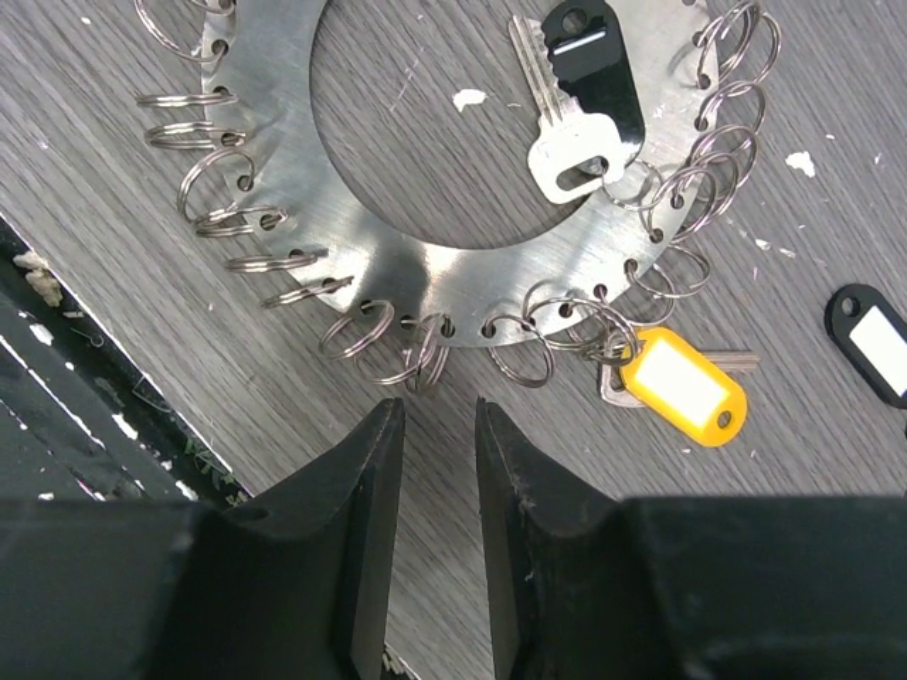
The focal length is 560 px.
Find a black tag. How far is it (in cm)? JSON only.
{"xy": [584, 38], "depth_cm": 15.2}
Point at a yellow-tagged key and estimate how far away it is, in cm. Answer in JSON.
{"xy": [672, 378], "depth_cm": 16.3}
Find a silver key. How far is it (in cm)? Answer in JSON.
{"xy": [574, 138], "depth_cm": 15.4}
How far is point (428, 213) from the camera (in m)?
0.154
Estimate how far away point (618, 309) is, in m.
0.165
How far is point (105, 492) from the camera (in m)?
0.145
